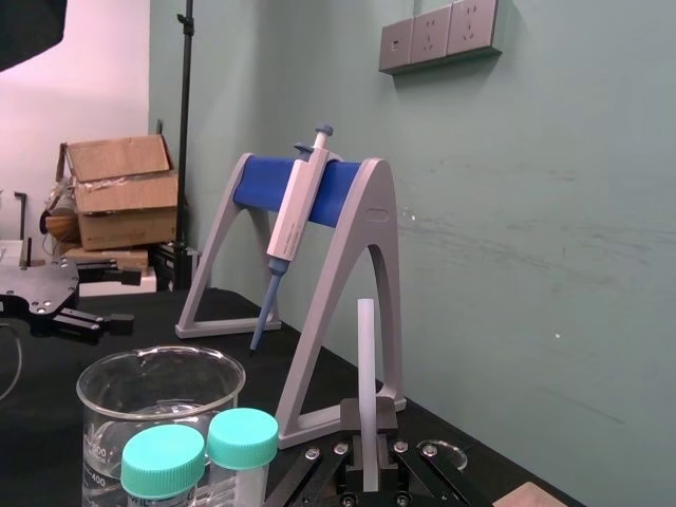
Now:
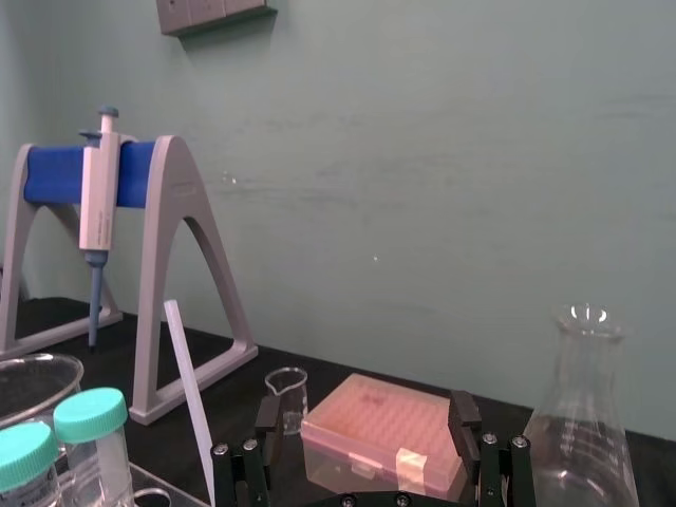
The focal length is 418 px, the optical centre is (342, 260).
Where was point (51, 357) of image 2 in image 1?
[220, 356]
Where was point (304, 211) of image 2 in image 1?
[483, 263]
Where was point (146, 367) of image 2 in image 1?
[296, 388]
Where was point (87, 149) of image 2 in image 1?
[297, 161]
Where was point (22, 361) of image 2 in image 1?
[196, 351]
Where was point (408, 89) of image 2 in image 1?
[651, 145]
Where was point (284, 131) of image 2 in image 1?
[480, 175]
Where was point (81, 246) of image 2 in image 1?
[269, 252]
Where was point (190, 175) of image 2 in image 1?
[387, 203]
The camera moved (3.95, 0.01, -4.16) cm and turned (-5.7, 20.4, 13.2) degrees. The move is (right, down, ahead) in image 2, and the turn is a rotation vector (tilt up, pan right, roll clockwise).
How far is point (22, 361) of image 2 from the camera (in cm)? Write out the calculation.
Match in image 1: (196, 351)
Lens distortion: small
With the camera's turn undone = (196, 351) rotated by (5.7, -20.4, -13.2) degrees = (31, 378)
Parallax in y = 378 - 361 = 17 px
Pixels from centre = 378 - 260 = 118 px
Depth = (focal length * move down - pixels from centre * move ahead) / parallax = (418 * 0.01 - 118 * (-4.16)) / 17 = (4.18 - (-490.88)) / 17 = 495.06 / 17 = 29.1 cm
